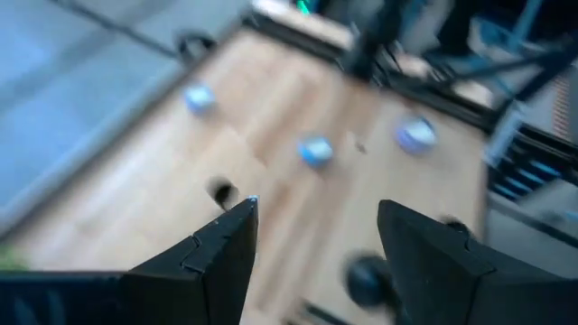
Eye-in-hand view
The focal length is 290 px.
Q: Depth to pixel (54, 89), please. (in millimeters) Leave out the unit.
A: 1692
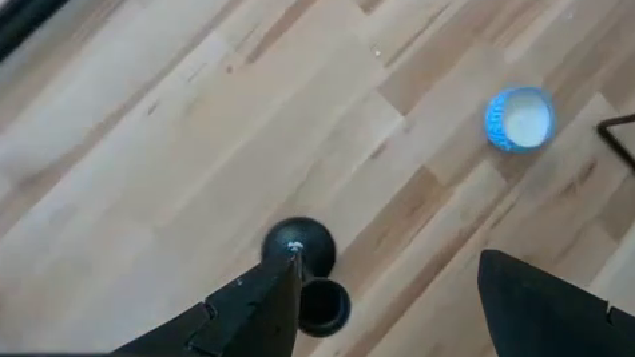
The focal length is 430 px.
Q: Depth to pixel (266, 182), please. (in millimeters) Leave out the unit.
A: 403
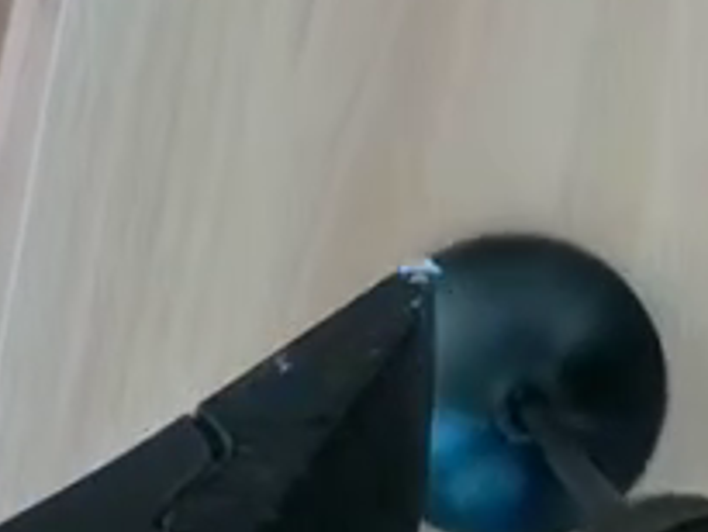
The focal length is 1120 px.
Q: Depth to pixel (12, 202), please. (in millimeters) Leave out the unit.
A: 387
